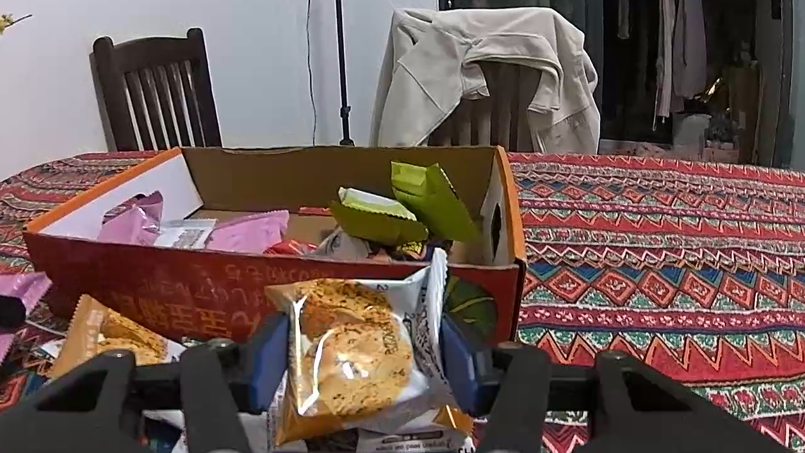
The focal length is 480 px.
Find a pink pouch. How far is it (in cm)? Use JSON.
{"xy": [252, 232], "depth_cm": 37.7}
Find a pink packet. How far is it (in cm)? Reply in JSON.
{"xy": [28, 287], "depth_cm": 23.8}
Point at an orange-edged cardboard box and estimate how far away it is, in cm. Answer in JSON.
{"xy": [180, 293], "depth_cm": 25.3}
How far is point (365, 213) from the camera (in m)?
0.28
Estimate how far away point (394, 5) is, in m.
1.78
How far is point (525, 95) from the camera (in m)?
1.11
